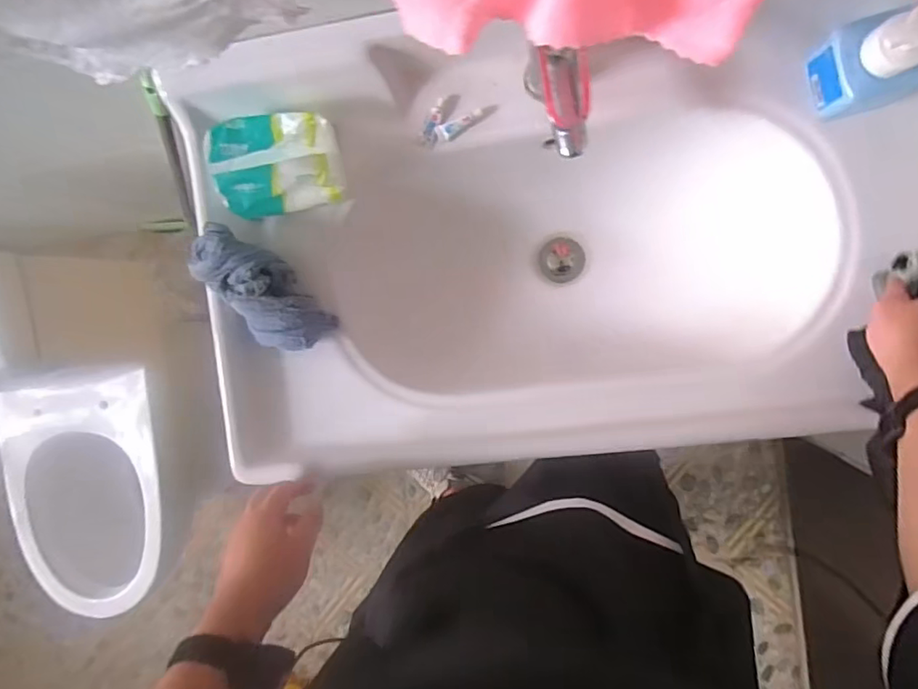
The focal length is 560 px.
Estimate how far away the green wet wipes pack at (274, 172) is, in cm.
59.3
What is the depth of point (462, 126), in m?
0.601
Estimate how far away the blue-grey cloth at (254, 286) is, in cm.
60.6
